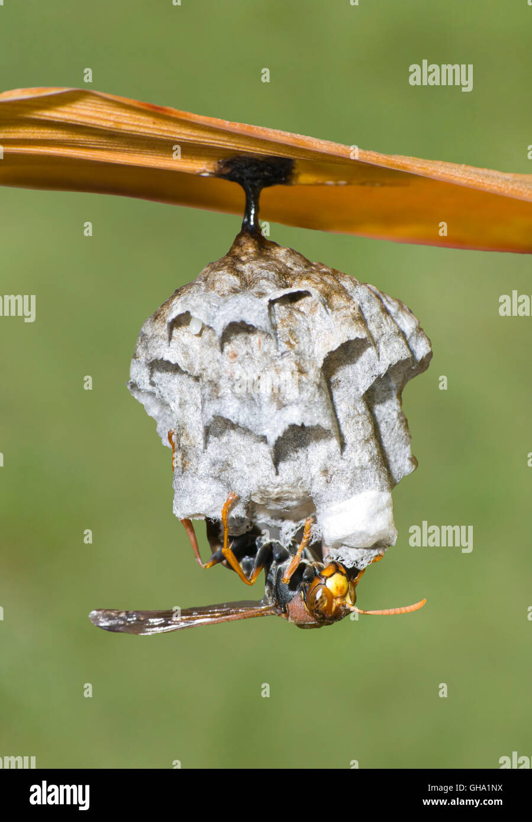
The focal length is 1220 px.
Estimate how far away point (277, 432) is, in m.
0.097
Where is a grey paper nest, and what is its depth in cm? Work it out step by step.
Location: (284, 397)
Opposite edges: (208, 267), (373, 554)
Size in pixels = sqrt((373 - 208)^2 + (554 - 267)^2) = 331 px
Physical size ≈ 2.8 cm
Distance from the camera = focal length * physical size / size in pixels = 1220 * 2.8 / 331 = 10.3 cm
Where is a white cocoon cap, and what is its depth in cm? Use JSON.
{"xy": [359, 521], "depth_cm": 10.1}
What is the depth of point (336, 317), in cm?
10.0
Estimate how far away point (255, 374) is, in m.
0.098
